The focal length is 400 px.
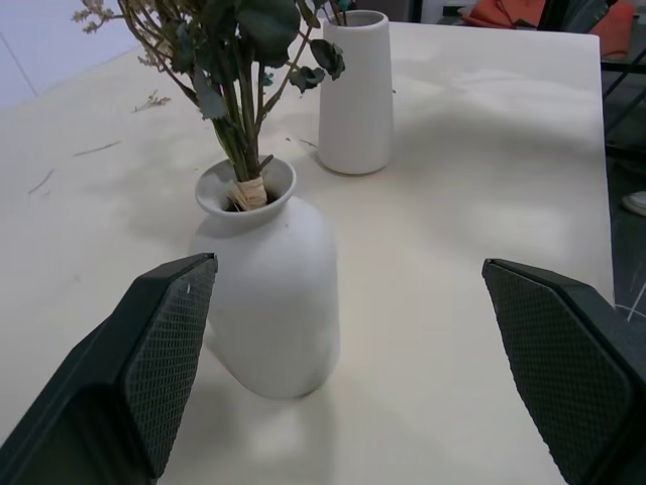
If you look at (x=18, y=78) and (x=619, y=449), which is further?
(x=18, y=78)

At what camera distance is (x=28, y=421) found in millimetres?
53

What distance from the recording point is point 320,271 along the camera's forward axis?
0.192 meters

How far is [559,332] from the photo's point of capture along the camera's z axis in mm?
72

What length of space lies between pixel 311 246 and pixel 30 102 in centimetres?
67.4

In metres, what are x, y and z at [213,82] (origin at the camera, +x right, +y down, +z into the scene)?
(-0.040, -0.059, 0.145)

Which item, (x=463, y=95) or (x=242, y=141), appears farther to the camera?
(x=463, y=95)

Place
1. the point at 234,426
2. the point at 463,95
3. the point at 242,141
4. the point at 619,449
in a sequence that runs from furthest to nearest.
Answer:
the point at 463,95 > the point at 234,426 > the point at 242,141 > the point at 619,449

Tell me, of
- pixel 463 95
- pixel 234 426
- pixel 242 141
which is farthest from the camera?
pixel 463 95

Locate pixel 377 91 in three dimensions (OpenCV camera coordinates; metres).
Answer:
(0.049, -0.140, 0.362)

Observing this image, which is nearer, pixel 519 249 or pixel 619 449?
pixel 619 449

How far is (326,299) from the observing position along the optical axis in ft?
0.664

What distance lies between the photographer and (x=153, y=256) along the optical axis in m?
0.346

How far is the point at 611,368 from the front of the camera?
0.060 metres

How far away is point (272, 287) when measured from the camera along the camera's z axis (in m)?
0.180

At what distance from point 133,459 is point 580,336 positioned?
3.05 inches

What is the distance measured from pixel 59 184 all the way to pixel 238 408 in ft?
1.189

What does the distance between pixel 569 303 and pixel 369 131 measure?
336mm

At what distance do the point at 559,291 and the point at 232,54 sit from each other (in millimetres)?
126

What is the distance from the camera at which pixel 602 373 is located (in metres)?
0.062

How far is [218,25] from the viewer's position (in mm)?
131

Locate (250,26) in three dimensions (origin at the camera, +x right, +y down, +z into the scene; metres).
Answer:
(-0.024, -0.072, 0.131)

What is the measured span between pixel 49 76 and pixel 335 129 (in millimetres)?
517
